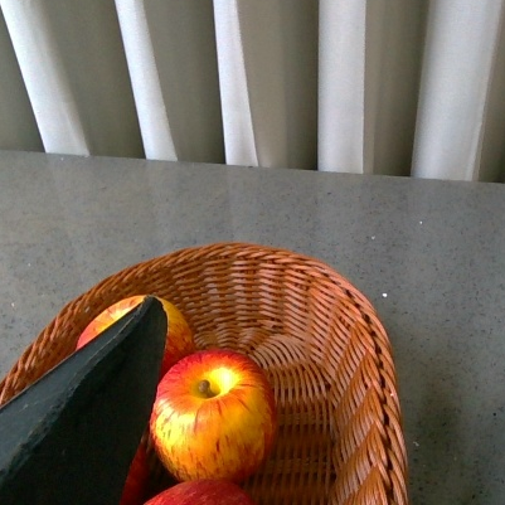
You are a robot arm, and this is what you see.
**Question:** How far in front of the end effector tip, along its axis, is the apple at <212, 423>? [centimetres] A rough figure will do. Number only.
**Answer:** 9

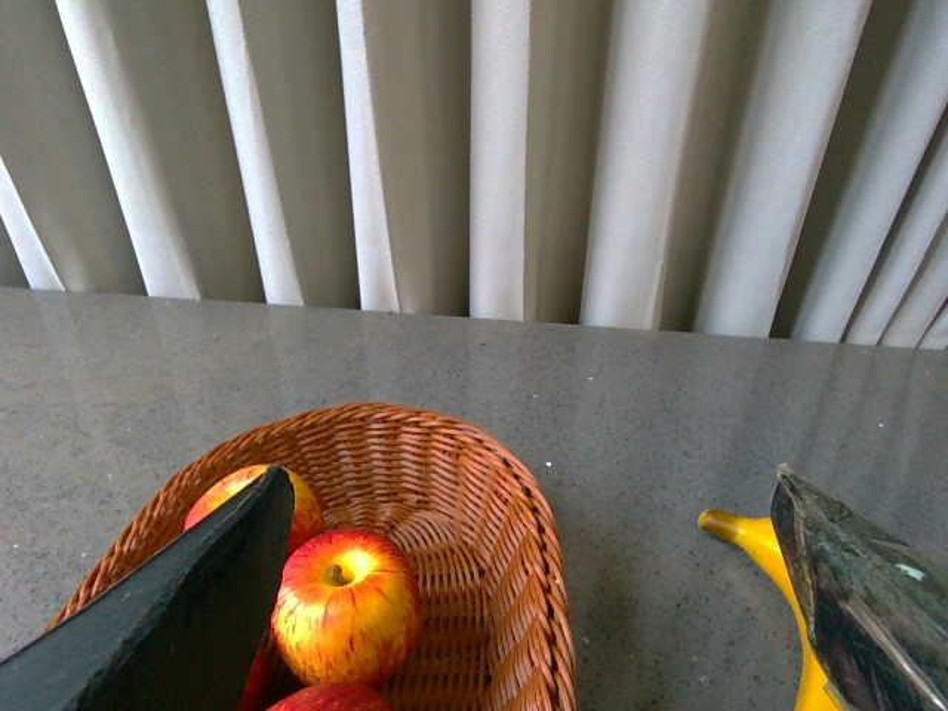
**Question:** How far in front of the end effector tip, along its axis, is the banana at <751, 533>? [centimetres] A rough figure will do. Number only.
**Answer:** 20

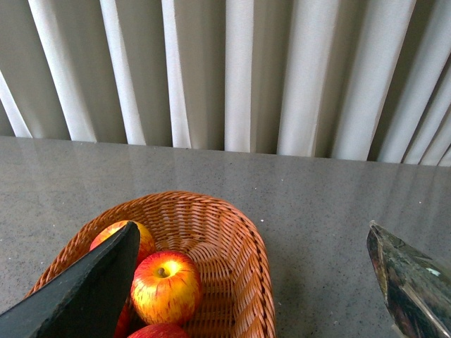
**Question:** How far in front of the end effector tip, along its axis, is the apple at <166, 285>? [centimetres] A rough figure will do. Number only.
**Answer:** 10

